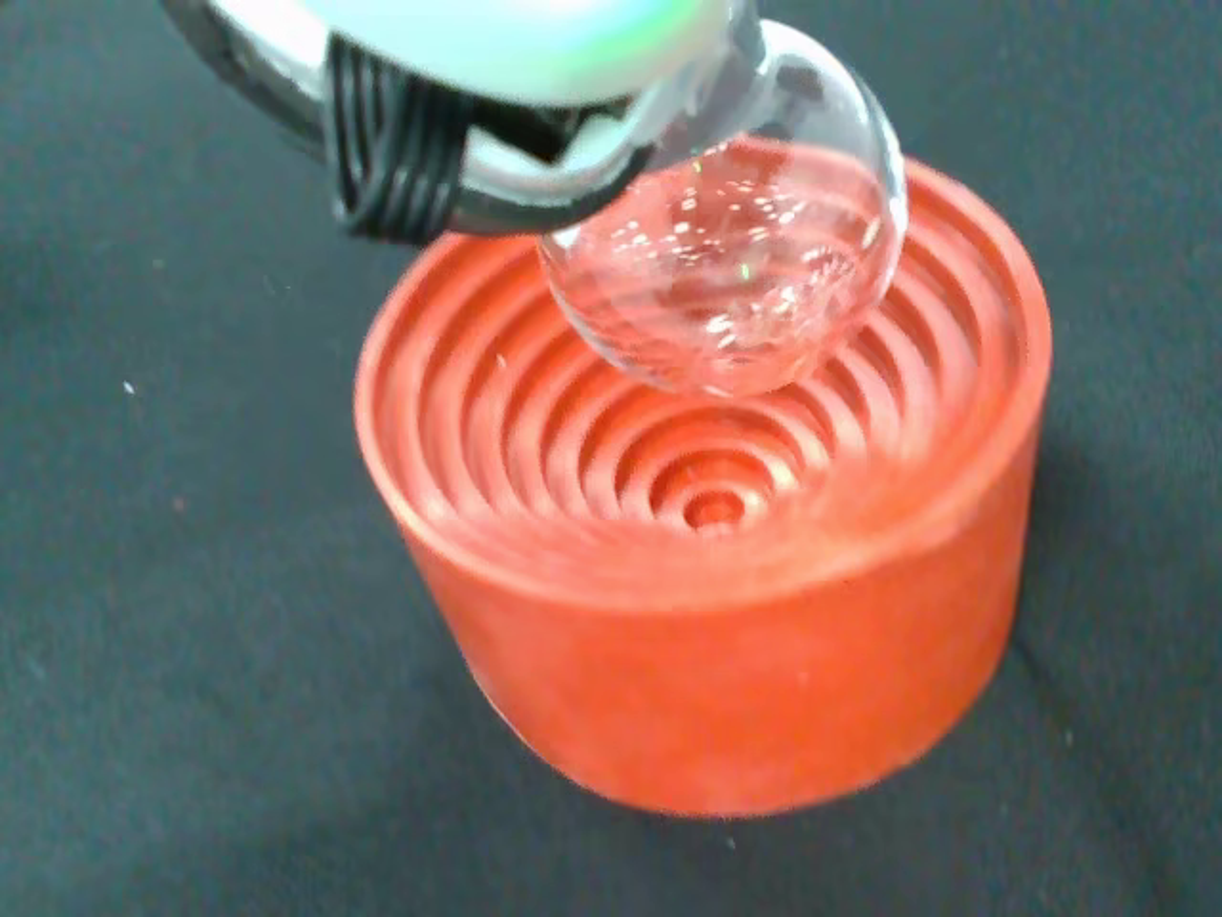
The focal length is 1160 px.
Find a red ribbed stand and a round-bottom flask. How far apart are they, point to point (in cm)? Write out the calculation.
Red ribbed stand: at (728, 574), depth: about 13.7 cm
Round-bottom flask: at (736, 247), depth: about 14.6 cm
Difference in the image plane: about 4.0 cm
Depth difference = 14.6 - 13.7 = 0.9 cm
Straight-line distance = sqrt(difference in the image plane^2 + depth difference^2) = sqrt(4.0^2 + 0.9^2) = 4.1 cm
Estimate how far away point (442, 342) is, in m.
0.176
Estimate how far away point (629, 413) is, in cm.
18.7
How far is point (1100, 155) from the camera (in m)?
0.256
